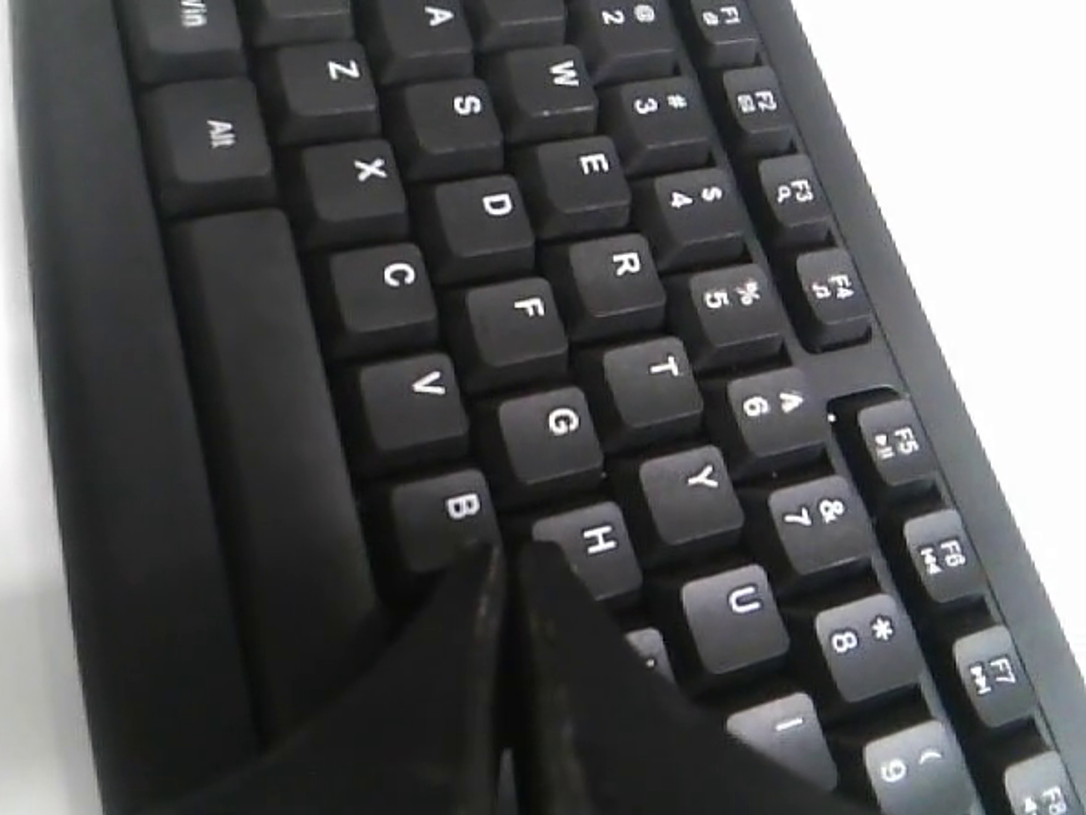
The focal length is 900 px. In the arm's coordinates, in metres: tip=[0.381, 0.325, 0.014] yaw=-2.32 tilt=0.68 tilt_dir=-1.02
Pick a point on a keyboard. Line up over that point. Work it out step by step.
Keyboard: at (537, 317)
Where the gripper would land: (499, 656)
Gap right in the image ≈ 0.005 m
Gap up in the image ≈ 0.052 m
Image right, in the arm's axes = (cos(yaw), sin(yaw)) = (cos(-2.32), sin(-2.32)) = (-0.681, -0.732)
Image up, in the arm's axes = (-sin(yaw), cos(yaw)) = (0.732, -0.681)
Move = gap right × image right + gap up × image up = 0.005 × (-0.681, -0.732) + 0.052 × (0.732, -0.681) = (0.035, -0.039) m
New position = tip + move = (0.381, 0.325) + (0.035, -0.039) = (0.416, 0.286) m
Length of the move = √(0.035² + (-0.039)²) = 0.052 m
Lined up to begin with (within 0.02 m)? 0.052 ≥ 0.02, so no
